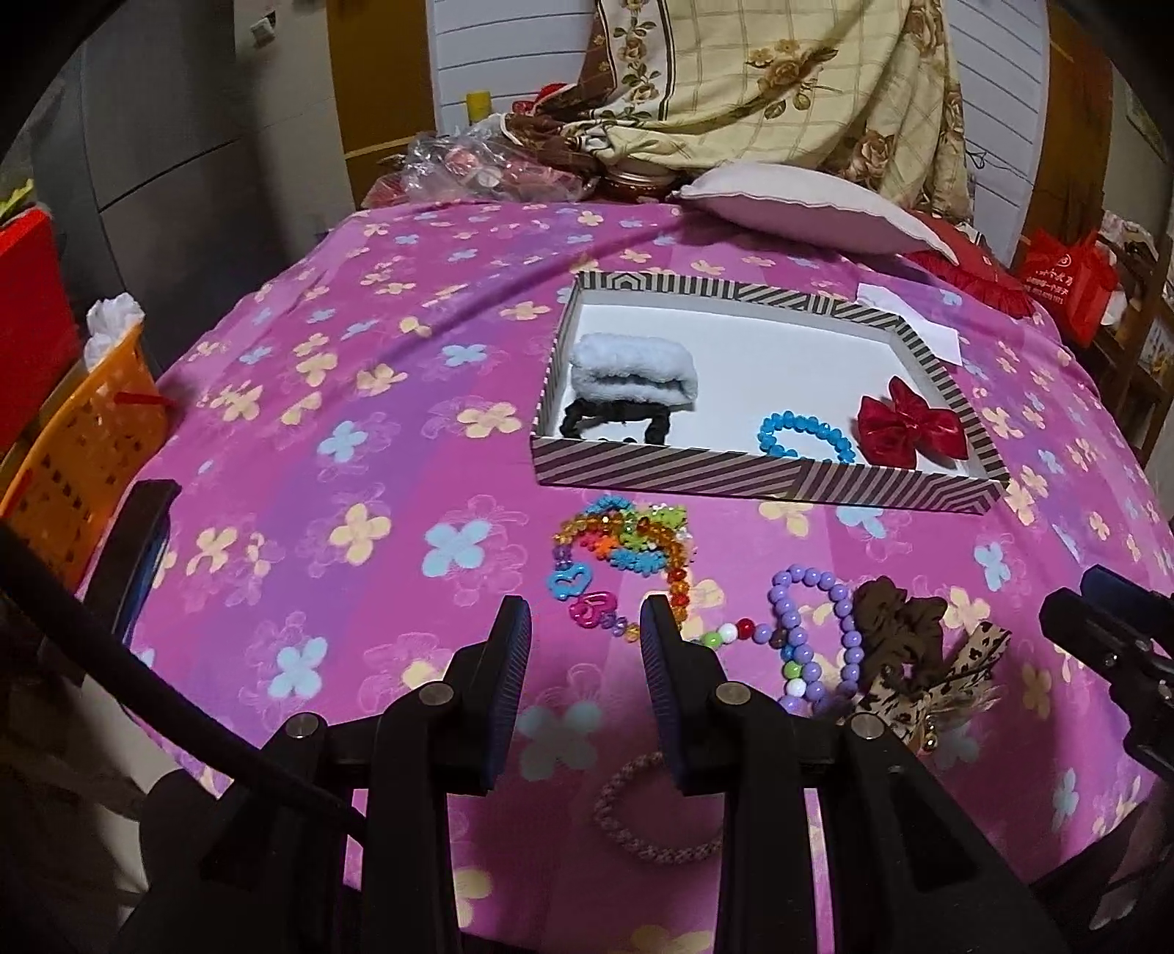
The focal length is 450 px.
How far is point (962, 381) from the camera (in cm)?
33.7
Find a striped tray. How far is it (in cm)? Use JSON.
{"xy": [756, 481], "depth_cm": 23.8}
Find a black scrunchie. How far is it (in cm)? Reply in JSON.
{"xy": [613, 426], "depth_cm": 28.8}
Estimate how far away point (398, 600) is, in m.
0.212
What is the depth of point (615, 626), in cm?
20.4
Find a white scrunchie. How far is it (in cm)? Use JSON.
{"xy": [635, 371], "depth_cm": 27.2}
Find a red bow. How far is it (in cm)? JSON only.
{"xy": [910, 434], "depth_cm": 26.3}
